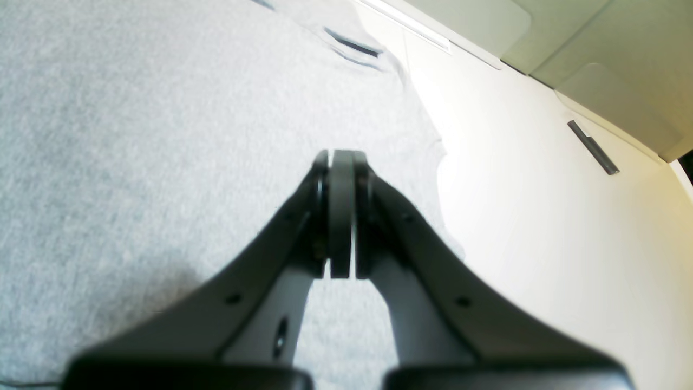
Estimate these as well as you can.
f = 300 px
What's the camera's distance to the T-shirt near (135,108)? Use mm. 225 mm
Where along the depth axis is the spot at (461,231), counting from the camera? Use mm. 330 mm
